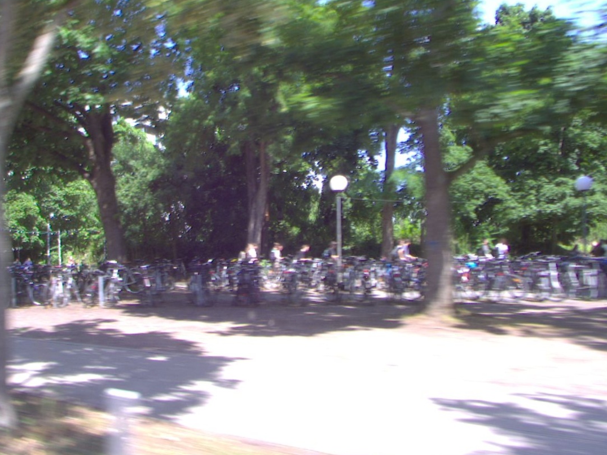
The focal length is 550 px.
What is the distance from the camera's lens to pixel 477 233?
115 ft

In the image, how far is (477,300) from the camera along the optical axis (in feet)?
51.0

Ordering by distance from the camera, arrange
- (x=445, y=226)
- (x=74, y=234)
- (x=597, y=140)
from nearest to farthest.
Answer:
1. (x=445, y=226)
2. (x=597, y=140)
3. (x=74, y=234)

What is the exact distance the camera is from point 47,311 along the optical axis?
1243cm

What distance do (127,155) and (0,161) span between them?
87.8ft

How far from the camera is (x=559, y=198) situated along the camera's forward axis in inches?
1222

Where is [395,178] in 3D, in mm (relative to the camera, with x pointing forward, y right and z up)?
(26597, 4153, 2157)

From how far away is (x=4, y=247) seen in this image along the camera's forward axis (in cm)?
399

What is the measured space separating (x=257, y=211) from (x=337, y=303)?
40.5 ft

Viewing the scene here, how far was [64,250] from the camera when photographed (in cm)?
3593

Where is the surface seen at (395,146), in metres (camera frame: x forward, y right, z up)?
(26.90, 4.18, 3.58)

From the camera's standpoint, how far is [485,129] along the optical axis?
9.66m

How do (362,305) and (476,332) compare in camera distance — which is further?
(362,305)

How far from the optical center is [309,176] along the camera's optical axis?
35.5m

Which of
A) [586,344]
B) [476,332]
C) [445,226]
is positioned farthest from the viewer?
[445,226]

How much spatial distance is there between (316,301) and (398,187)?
14146 mm

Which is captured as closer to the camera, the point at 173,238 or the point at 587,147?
the point at 173,238

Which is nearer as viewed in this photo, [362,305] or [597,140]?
[362,305]

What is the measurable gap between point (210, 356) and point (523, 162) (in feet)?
105

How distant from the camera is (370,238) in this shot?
1435 inches

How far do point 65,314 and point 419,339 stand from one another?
25.9 ft

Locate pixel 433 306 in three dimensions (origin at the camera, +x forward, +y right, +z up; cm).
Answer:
(986, 221, -133)

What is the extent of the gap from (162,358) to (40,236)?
30.6 meters
